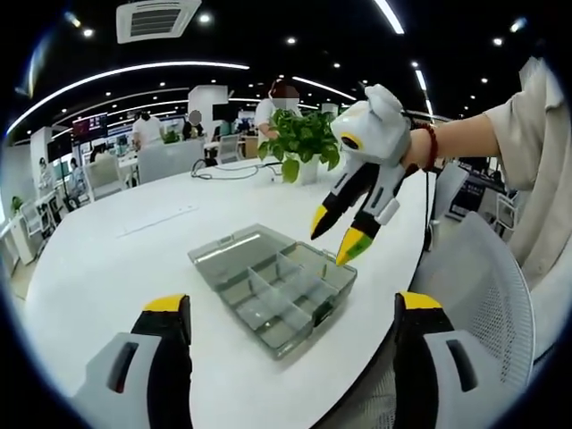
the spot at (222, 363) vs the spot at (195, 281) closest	The spot at (222, 363)
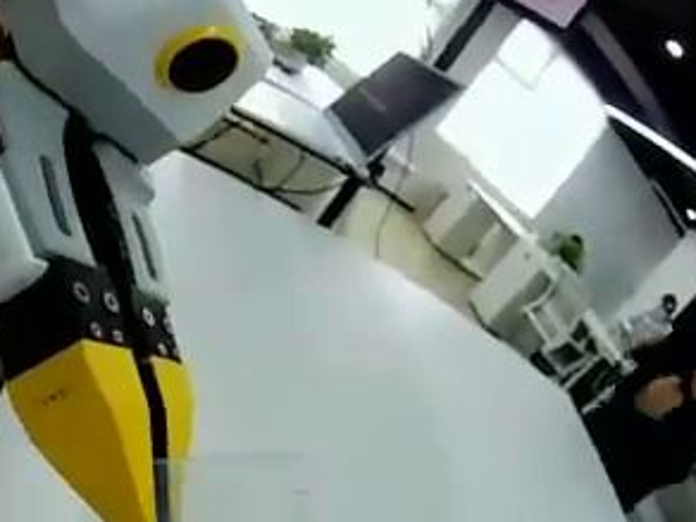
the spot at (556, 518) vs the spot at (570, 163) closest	The spot at (556, 518)
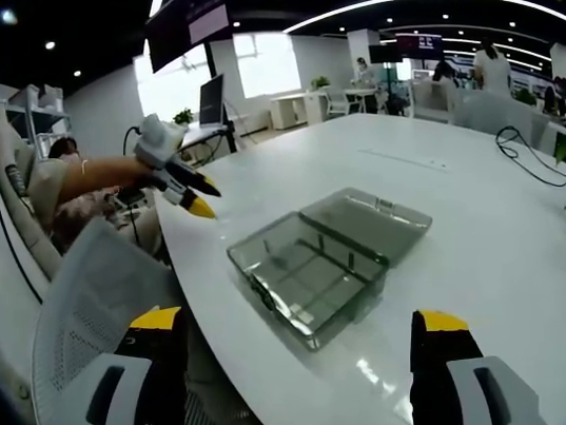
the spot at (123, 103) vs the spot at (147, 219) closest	The spot at (147, 219)
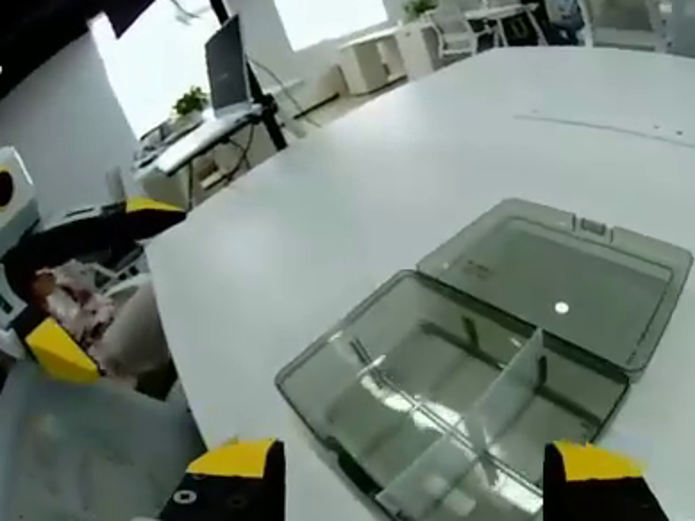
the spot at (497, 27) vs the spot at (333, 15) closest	The spot at (497, 27)
